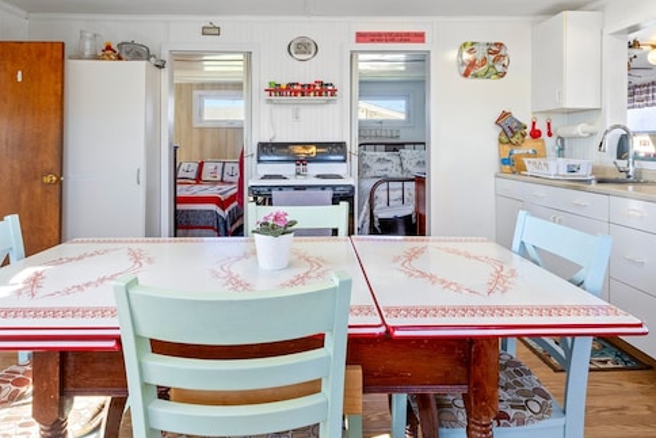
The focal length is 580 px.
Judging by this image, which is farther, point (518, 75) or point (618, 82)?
point (518, 75)

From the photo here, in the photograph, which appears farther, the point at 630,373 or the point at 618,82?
the point at 618,82

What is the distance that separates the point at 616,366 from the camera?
294cm

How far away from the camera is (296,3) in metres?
4.43

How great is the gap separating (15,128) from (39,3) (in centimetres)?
103

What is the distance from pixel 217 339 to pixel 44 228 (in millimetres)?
3836

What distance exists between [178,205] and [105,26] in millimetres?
1734

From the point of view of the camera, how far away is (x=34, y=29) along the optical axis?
15.6 ft

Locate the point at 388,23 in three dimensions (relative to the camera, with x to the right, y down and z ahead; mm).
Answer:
(499, -1621, 4897)

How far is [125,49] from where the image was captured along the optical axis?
4635 millimetres

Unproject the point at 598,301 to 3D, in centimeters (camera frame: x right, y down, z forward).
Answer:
(58, 18, 126)

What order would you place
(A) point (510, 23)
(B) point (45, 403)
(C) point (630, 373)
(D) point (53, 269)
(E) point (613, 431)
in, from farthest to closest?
(A) point (510, 23) > (C) point (630, 373) > (E) point (613, 431) > (D) point (53, 269) > (B) point (45, 403)

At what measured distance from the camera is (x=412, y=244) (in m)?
2.09

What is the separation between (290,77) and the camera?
4889 mm

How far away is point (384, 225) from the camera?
632cm

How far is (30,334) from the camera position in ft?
3.37

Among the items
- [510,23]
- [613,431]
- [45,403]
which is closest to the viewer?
[45,403]

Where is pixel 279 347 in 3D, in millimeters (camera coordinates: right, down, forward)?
(-96, 256, 1135)

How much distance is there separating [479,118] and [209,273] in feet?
12.8

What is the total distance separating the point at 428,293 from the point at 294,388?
0.39 m

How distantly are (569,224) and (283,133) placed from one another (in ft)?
7.96

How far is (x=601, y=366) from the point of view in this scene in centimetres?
294

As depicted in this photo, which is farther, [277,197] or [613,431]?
[277,197]
